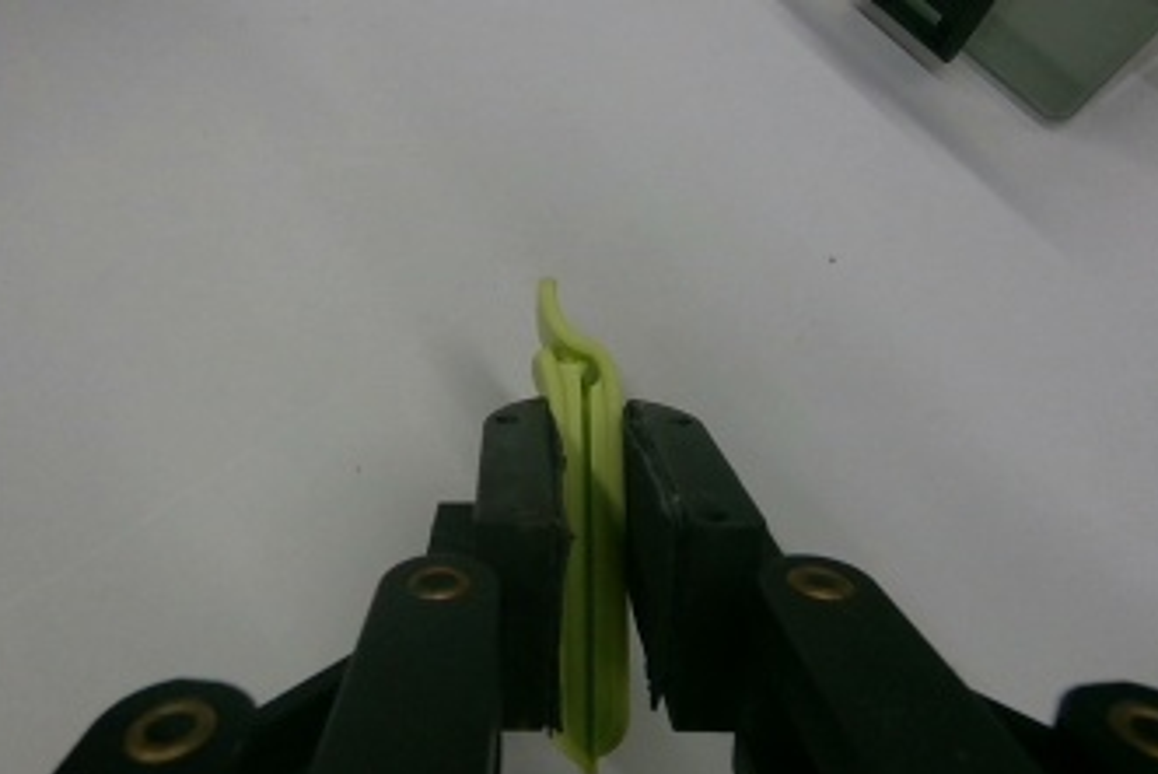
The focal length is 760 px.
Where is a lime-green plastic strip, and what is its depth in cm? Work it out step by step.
Location: (579, 387)
Edges: (574, 332), (601, 755)
Span in the image = sqrt((601 - 574)^2 + (755 - 332)^2) = 424 px
Real span: about 4.9 cm
Distance from the camera = focal length * real span / span in the image = 760 * 4.9 / 424 = 8.8 cm
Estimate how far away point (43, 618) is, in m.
0.12
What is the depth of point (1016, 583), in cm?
12.4
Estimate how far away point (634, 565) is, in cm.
8.7
